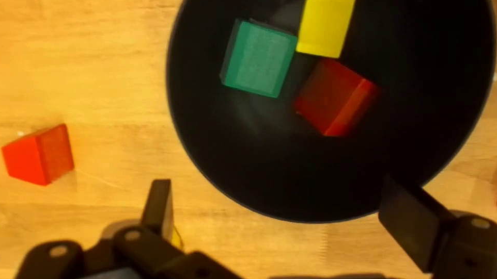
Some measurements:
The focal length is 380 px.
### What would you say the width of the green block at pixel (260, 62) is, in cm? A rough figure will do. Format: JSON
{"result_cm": 4}

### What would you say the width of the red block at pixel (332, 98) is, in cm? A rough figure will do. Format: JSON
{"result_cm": 4}

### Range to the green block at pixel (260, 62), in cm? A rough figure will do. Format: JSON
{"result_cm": 24}

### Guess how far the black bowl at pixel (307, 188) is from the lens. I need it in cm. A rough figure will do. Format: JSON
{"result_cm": 25}

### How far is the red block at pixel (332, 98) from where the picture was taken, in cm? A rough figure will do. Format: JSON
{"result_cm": 25}

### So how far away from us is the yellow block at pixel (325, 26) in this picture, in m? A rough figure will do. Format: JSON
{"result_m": 0.23}

